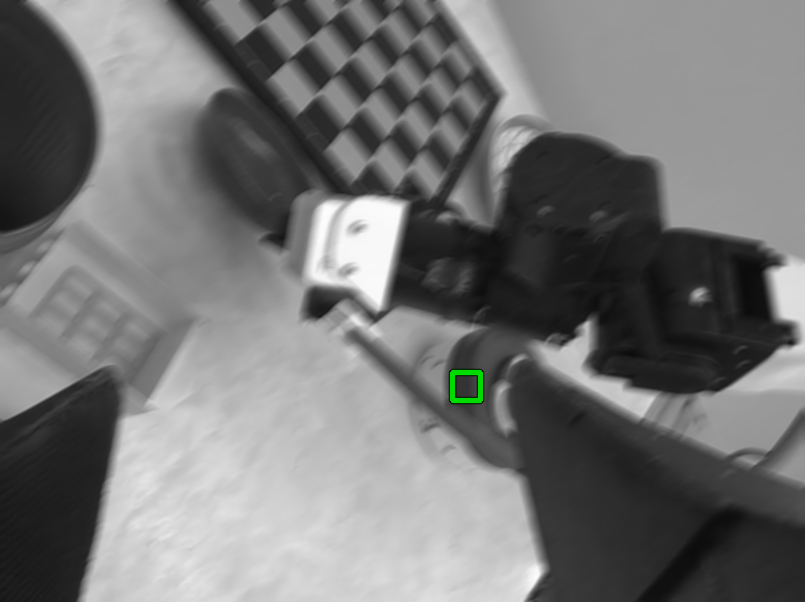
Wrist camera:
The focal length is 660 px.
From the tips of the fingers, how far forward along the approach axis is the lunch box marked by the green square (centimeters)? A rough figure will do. About 19 centimeters.
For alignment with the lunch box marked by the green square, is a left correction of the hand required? No.
